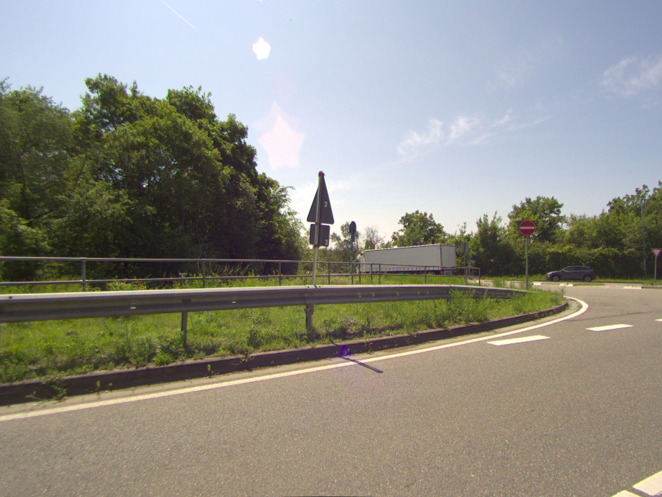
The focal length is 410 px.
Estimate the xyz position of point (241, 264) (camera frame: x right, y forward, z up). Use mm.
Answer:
(-5452, 24580, -918)

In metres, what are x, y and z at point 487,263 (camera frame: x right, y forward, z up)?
(18.88, 49.30, -1.76)

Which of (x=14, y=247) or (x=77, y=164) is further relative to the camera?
(x=77, y=164)

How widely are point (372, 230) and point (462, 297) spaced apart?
211 ft

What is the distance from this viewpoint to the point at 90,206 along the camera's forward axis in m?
16.1

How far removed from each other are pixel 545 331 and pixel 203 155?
1854 cm

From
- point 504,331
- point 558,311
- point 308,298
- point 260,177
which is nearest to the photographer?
point 308,298

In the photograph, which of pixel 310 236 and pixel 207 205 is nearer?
pixel 310 236

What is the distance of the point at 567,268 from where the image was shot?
3897cm

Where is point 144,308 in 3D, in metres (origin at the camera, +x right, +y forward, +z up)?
(-2.37, 5.18, -0.73)

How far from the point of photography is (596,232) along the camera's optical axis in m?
45.2

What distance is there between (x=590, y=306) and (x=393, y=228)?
52.8 meters

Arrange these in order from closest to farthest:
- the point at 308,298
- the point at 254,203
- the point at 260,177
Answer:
1. the point at 308,298
2. the point at 254,203
3. the point at 260,177

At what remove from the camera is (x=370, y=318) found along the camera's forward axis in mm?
7332

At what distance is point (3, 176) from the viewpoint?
19.6 meters

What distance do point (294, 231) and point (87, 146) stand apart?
13795mm

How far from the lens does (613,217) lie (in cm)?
4819

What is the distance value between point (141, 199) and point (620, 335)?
58.9ft

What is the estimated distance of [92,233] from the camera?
18.7 m

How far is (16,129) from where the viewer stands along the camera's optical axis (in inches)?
785

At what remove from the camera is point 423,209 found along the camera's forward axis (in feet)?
207

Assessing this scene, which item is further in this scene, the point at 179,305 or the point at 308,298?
the point at 308,298

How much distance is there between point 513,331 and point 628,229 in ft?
147
